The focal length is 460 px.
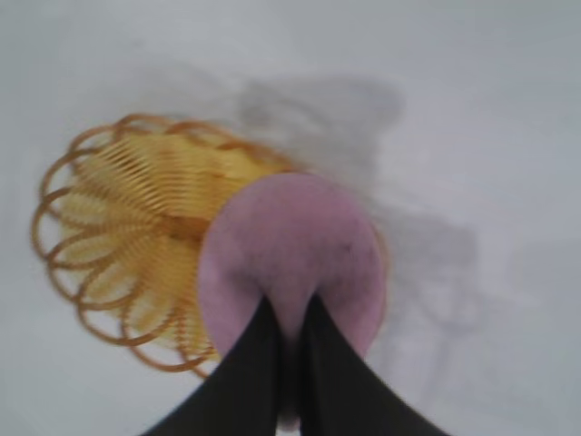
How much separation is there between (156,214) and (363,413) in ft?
0.648

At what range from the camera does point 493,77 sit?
24.2cm

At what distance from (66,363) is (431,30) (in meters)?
0.272

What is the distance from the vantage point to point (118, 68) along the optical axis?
0.250 meters

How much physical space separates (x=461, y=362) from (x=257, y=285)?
0.627 ft

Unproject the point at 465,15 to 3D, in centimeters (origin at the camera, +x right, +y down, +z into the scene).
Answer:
(8.8, -9.8, 23.9)

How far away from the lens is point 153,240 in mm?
250

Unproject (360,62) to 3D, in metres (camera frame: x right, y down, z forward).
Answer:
(0.035, -0.076, 0.244)

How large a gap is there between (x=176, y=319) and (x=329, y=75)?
0.151 meters

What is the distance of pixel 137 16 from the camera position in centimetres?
24.7

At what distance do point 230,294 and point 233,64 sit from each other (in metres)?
0.161

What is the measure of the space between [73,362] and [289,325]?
21.6cm

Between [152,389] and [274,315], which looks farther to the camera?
[152,389]

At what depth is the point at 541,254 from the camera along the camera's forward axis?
0.821 ft

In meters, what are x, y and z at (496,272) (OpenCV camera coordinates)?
(0.109, 0.035, 0.253)

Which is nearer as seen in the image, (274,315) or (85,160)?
(274,315)

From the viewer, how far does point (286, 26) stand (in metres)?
0.244

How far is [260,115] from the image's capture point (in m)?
0.249

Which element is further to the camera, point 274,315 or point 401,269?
point 401,269

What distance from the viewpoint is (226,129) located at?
0.823 feet

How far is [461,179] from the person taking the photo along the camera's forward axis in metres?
0.248
